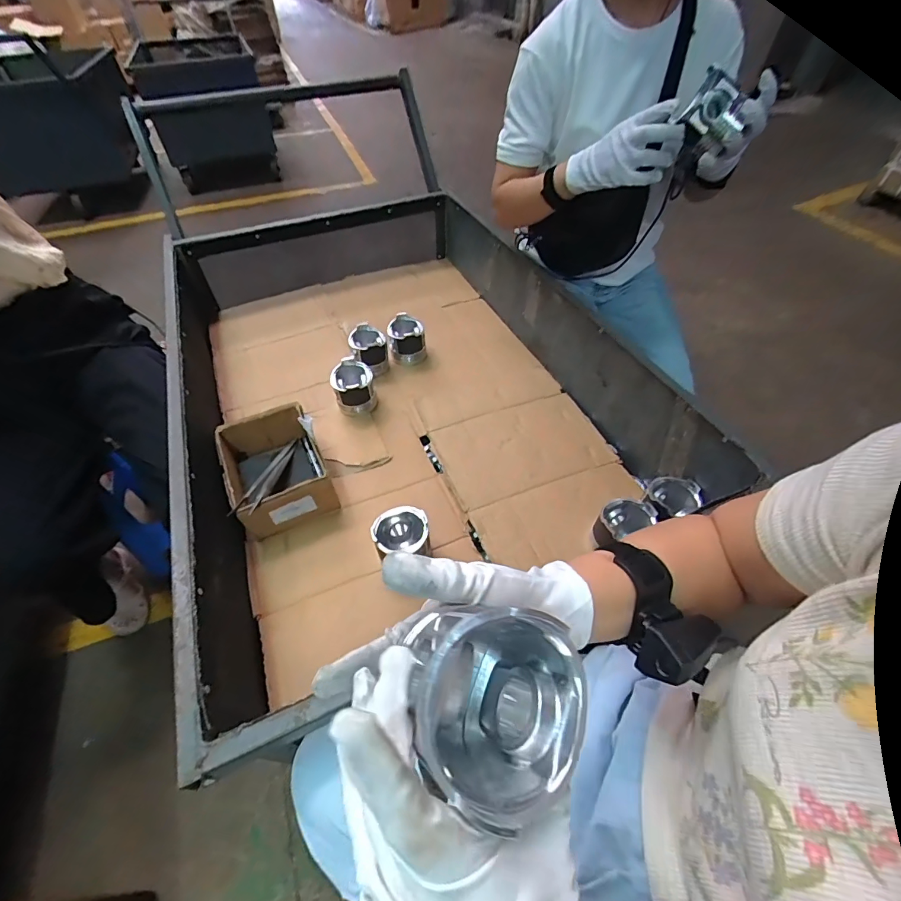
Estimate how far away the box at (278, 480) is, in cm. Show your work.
Edges: (251, 416), (293, 527)
True span: about 20.6 cm
Span in the image = sqrt((293 - 251)^2 + (527 - 416)^2) = 119 px
Focal length: about 430 px
Depth = focal length * true span / span in the image = 430 * 20.6 / 119 = 74.4 cm
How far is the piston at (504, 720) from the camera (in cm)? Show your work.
Edges: (496, 607), (497, 836)
True span: about 11.0 cm
Span in the image = sqrt((497 - 496)^2 + (836 - 607)^2) = 229 px
Depth = focal length * true span / span in the image = 430 * 11.0 / 229 = 20.7 cm
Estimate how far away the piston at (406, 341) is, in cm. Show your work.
Edges: (406, 313), (406, 364)
True span: about 12.0 cm
Span in the image = 364 - 313 = 51 px
Depth = focal length * true span / span in the image = 430 * 12.0 / 51 = 101.2 cm
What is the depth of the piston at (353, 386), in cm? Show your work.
Edges: (353, 357), (353, 415)
True span: about 12.4 cm
Span in the image = 415 - 357 = 58 px
Depth = focal length * true span / span in the image = 430 * 12.4 / 58 = 91.9 cm
